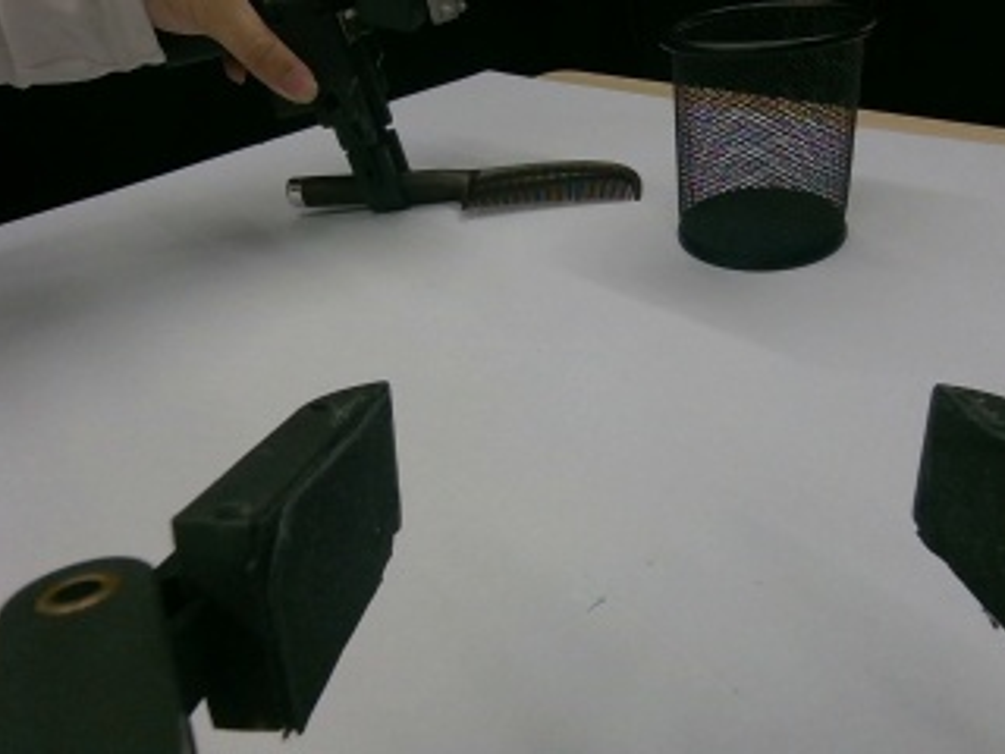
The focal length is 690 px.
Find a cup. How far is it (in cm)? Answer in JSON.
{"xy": [767, 54], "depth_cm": 25.5}
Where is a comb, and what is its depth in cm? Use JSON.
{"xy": [573, 180], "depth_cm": 40.8}
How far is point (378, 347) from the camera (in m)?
0.299
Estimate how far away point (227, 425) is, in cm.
26.5
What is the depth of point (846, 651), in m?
0.166
